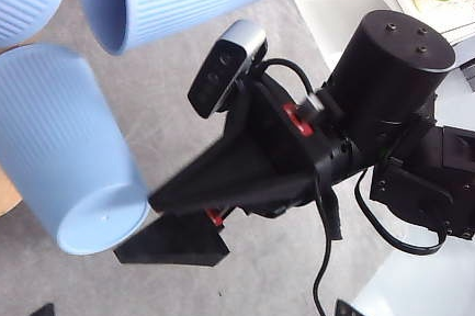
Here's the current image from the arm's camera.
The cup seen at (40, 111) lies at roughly 270 millimeters from the camera.
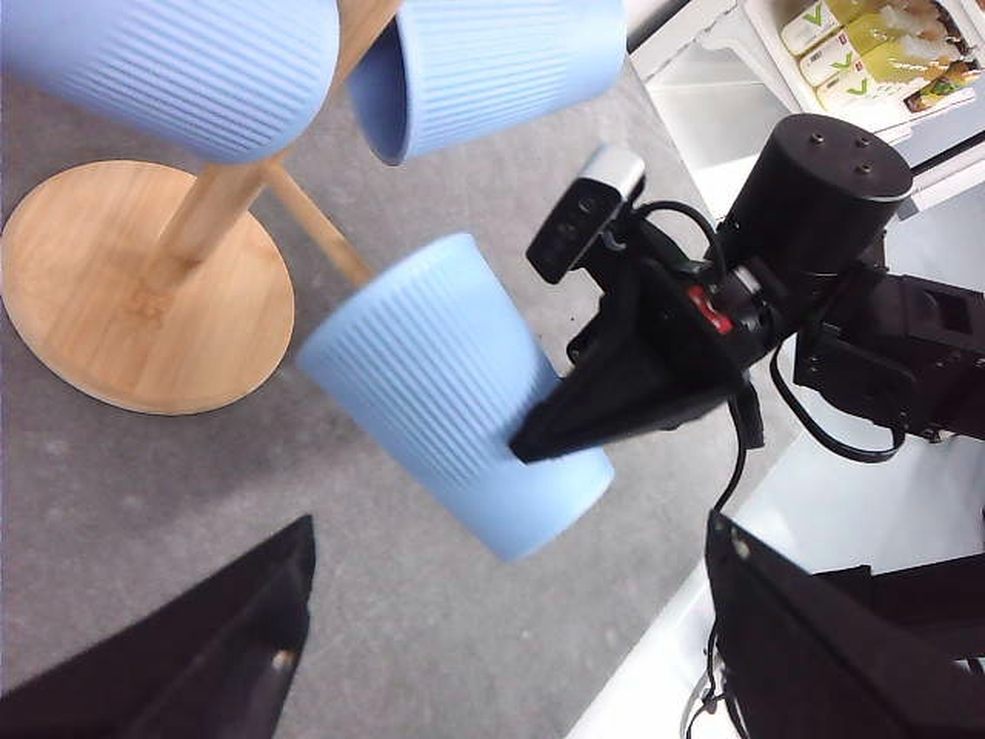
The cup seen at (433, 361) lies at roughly 224 millimeters from the camera.
